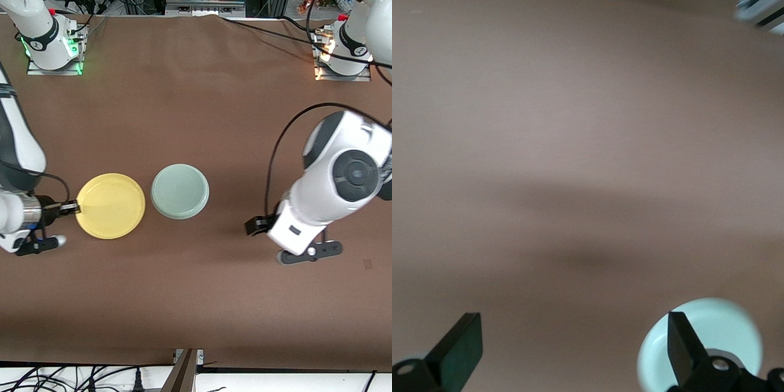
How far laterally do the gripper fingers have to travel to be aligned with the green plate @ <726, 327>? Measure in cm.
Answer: right: 19.7
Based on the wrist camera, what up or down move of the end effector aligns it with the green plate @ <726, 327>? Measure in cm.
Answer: down: 14.4
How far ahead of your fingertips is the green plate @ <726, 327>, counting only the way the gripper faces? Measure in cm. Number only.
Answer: 27.2
